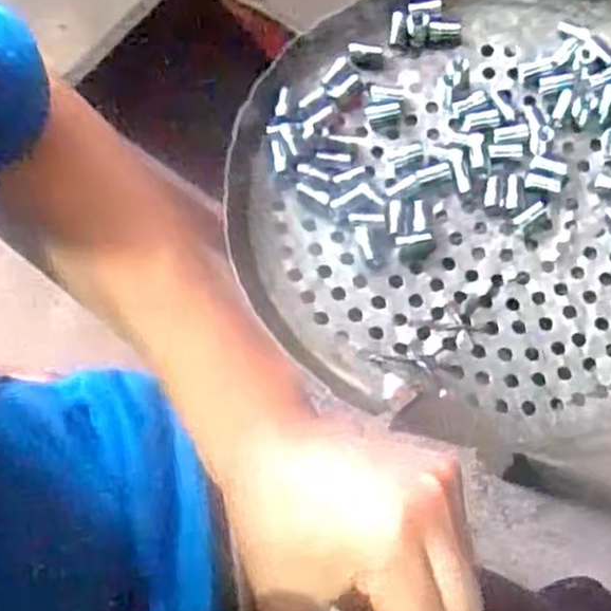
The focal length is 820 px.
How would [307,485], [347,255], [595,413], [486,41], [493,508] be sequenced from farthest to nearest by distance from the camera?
[493,508] > [486,41] > [347,255] > [595,413] > [307,485]

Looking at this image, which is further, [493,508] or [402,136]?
[493,508]

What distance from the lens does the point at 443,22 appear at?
2.174 feet

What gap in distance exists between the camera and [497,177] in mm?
611

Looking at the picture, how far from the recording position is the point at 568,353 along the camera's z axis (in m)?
0.56

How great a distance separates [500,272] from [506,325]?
0.04m

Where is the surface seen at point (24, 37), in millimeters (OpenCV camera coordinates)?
(-97, -95, 315)

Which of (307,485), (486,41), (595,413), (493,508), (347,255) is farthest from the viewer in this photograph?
(493,508)

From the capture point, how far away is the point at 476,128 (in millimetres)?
632

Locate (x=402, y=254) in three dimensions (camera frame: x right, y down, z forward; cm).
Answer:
(7.2, -3.7, 59.6)

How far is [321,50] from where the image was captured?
0.66m

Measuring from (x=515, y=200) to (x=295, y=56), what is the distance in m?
0.21

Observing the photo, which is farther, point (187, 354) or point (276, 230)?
point (276, 230)

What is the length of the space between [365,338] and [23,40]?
0.30 metres

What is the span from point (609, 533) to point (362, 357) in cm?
48.3

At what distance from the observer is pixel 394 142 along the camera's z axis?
64.2 cm

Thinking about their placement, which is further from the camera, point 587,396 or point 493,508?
point 493,508

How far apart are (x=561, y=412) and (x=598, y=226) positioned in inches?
6.07

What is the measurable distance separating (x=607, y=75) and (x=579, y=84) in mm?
23

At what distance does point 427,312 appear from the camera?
1.893 feet

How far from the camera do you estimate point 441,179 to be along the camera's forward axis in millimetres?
620

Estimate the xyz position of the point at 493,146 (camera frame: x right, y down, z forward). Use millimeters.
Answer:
(145, -123, 620)

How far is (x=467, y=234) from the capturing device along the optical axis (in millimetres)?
604
